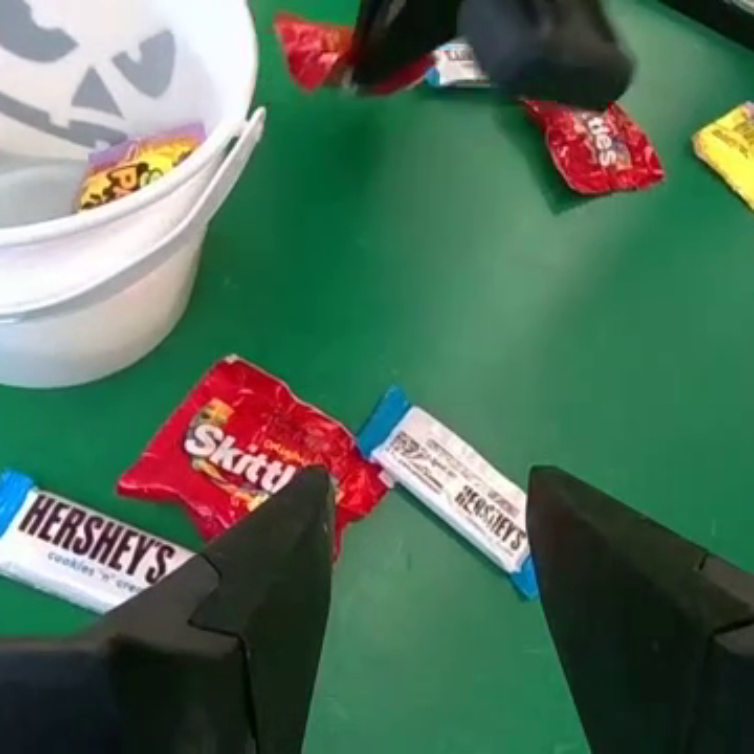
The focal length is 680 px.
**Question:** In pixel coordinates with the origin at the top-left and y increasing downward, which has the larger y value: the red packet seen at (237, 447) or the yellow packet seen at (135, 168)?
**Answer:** The red packet

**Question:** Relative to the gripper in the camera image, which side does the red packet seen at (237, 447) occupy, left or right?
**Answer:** Left

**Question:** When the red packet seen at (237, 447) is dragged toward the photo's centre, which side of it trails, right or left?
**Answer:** Left

